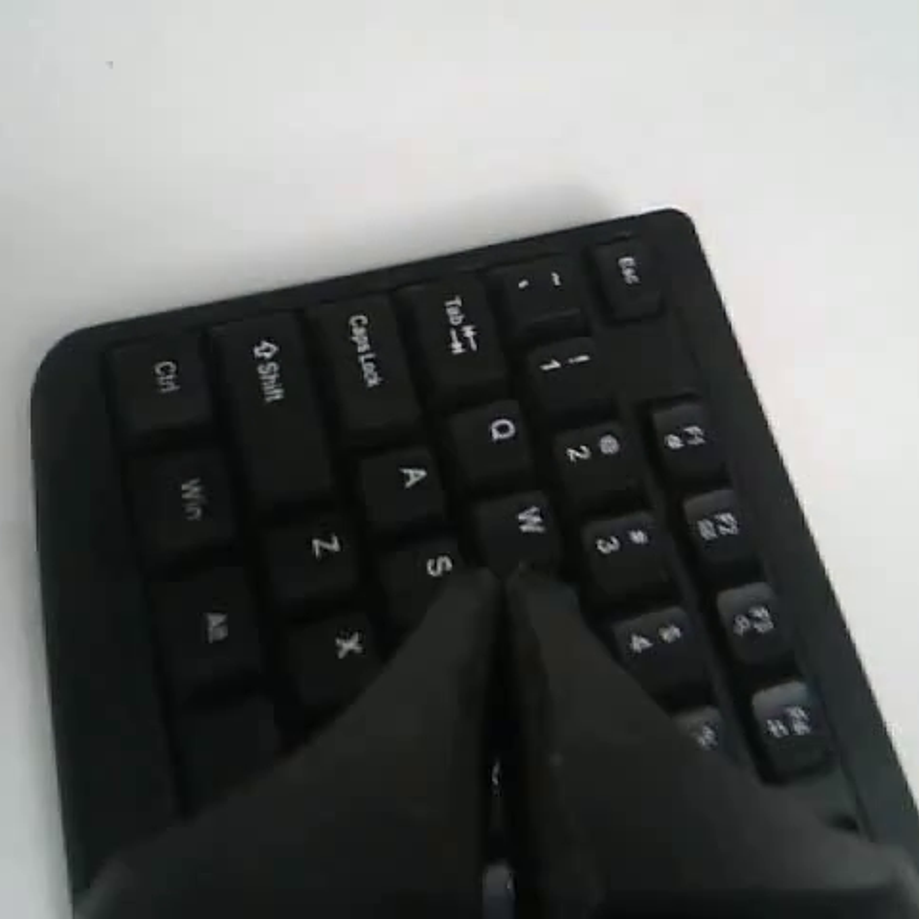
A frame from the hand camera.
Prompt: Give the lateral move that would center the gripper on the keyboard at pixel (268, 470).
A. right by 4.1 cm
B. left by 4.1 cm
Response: B. left by 4.1 cm

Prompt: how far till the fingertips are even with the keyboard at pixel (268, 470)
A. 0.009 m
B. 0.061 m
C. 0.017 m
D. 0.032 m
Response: B. 0.061 m

